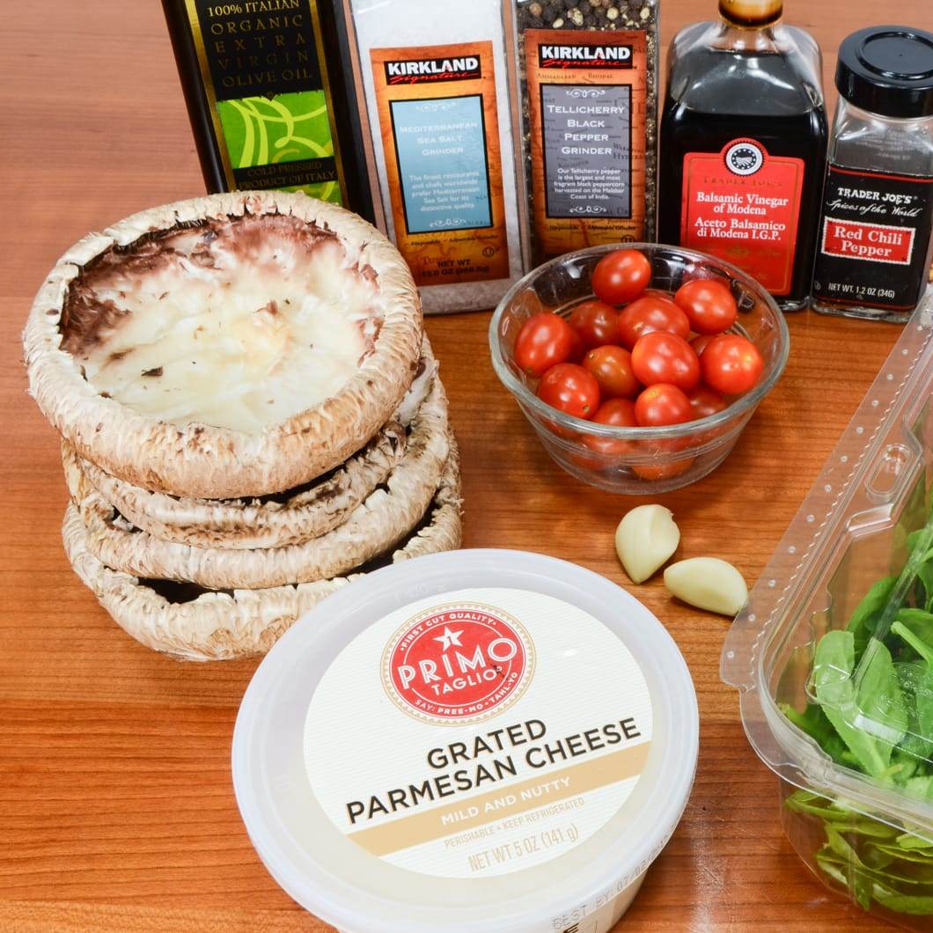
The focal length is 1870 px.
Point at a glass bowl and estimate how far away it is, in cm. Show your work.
Position in the image: (635, 443)
Opposite edges: (489, 347), (765, 395)
Size in the image = √((765 - 489)² + (395 - 347)²) = 280 px
Real size ≈ 9.2 cm
Distance from the camera = focal length · real size / size in the image = 1870 · 9.2 / 280 = 61.4 cm
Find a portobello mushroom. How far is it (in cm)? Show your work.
Position in the image: (238, 607)
Opposite edges: (109, 613), (458, 543)
Size in the image = √((458 - 109)² + (613 - 543)²) = 356 px
Real size ≈ 10.5 cm
Distance from the camera = focal length · real size / size in the image = 1870 · 10.5 / 356 = 55.2 cm
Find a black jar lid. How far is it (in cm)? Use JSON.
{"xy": [899, 70], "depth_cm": 61.2}
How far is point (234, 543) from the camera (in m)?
0.54
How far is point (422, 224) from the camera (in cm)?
65.2
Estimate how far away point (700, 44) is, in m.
0.63
